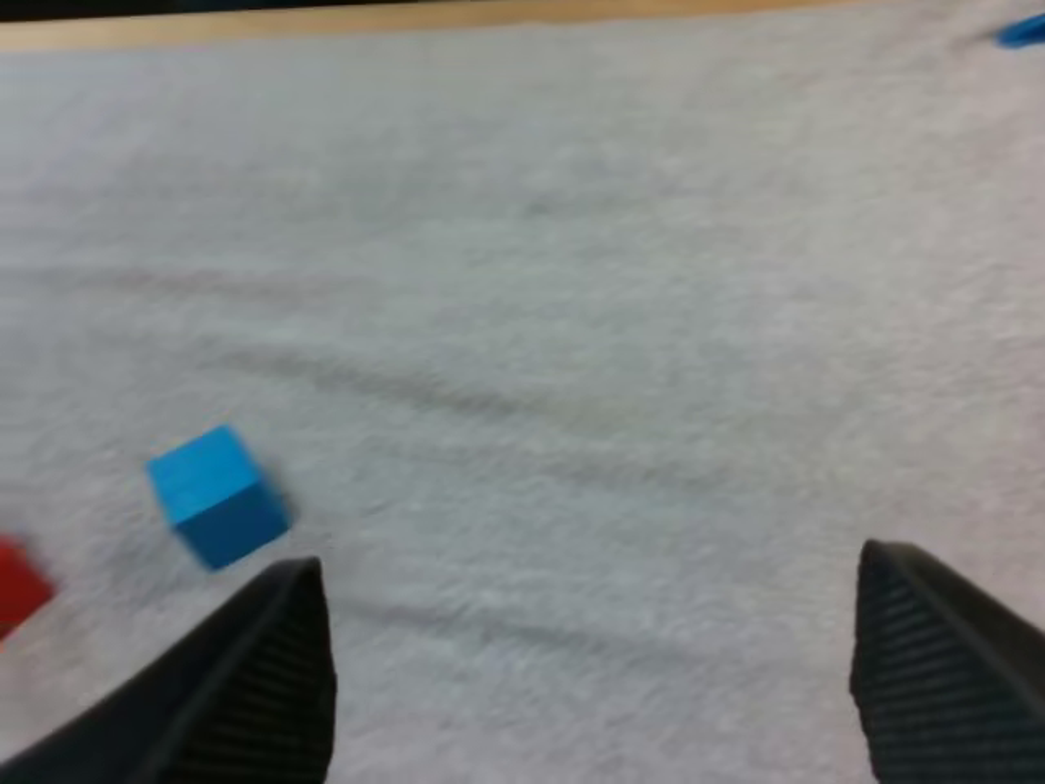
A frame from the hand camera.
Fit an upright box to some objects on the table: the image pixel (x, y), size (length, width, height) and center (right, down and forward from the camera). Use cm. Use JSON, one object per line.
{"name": "blue cube", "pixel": [209, 489], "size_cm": [4.2, 4.1, 3.6], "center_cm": [-12.9, 4.7, 43.1]}

